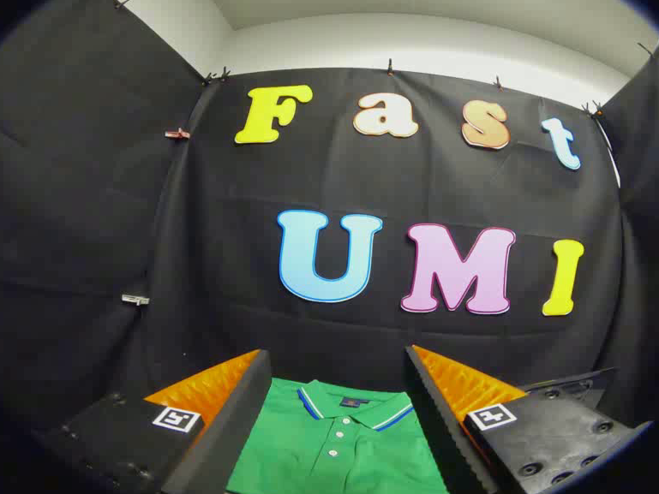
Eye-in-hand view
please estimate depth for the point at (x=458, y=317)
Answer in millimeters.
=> Its depth is about 761 millimeters.
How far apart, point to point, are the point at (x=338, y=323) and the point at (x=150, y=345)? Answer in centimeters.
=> Straight line: 72.0 centimeters.
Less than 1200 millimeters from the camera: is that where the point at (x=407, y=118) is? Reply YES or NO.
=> YES.
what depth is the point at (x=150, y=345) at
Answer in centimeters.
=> Somewhere near 80.8 centimeters.
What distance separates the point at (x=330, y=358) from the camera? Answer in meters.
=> That's 0.809 meters.
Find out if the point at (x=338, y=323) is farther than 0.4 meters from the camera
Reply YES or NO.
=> YES.
